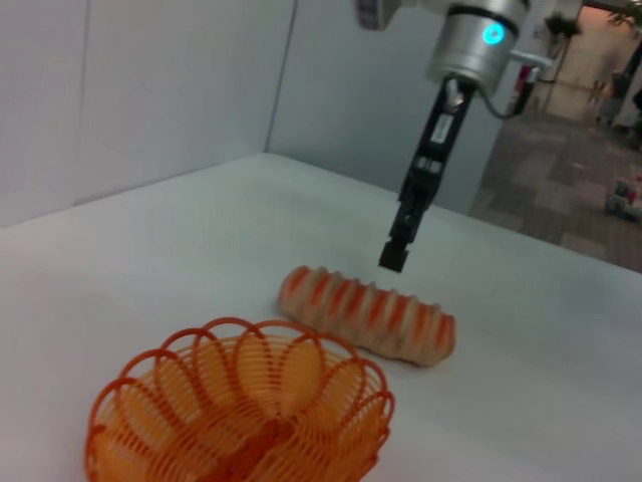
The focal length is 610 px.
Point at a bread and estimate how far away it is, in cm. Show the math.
Position in the image: (370, 312)
Opposite edges: (280, 290), (455, 343)
Size in pixels = sqrt((455 - 280)^2 + (343 - 290)^2) = 183 px
Physical size: about 13.4 cm
Depth = focal length * physical size / size in pixels = 610 * 13.4 / 183 = 44.7 cm
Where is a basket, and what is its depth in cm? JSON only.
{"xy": [242, 412], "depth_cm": 34.2}
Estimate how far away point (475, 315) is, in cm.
54.3
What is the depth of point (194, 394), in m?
0.332
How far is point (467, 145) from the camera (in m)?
0.949
